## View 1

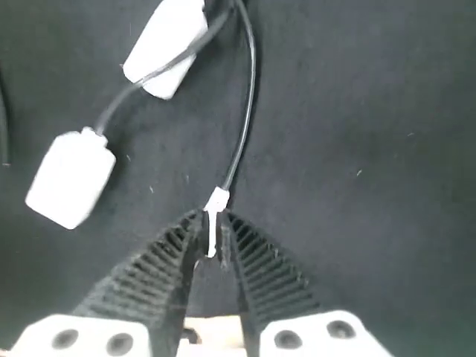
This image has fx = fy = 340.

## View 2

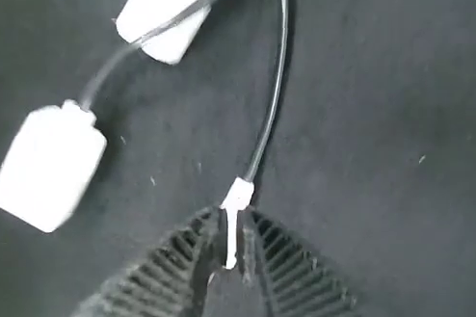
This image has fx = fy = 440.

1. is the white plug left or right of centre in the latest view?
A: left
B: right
A: left
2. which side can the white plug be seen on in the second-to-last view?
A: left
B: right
A: left
